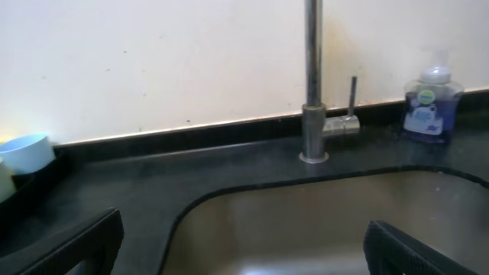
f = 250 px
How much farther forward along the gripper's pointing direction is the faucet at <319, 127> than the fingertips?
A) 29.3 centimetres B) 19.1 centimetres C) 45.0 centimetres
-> A
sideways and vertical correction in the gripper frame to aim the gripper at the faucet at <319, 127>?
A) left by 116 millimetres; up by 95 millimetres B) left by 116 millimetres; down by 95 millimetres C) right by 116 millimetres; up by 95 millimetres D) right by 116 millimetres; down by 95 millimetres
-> D
